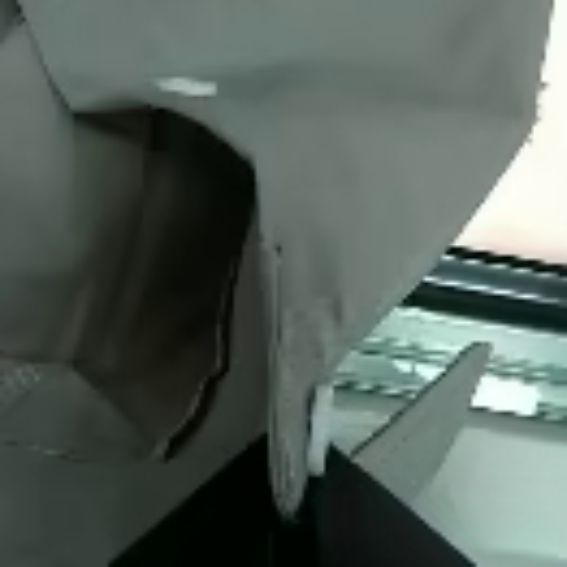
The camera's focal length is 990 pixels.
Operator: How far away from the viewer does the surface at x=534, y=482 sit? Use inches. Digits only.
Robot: 16.1
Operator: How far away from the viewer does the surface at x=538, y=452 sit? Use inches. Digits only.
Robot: 15.8
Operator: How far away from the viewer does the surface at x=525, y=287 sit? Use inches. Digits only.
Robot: 14.6
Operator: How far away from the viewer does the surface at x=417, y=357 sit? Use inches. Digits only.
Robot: 15.1
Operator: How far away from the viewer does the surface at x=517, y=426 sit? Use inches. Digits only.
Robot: 15.6
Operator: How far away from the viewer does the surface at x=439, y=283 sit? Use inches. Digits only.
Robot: 14.6
